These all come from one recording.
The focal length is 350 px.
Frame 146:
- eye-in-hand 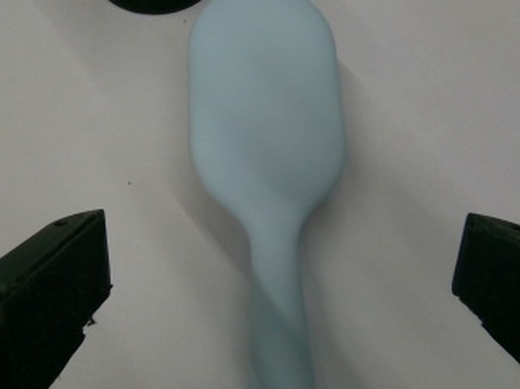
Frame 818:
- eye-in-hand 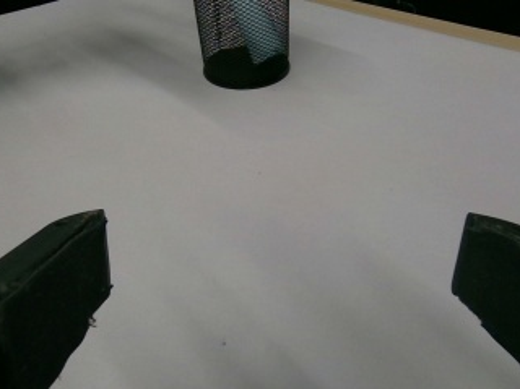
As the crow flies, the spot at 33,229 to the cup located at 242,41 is 20.9 cm.
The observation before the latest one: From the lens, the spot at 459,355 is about 16.7 cm away.
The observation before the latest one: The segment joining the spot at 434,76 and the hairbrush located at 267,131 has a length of 13.2 cm.
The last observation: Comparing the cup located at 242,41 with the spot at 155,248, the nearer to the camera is the spot at 155,248.
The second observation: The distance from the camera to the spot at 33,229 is 20.7 cm.
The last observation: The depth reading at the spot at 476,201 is 20.8 cm.
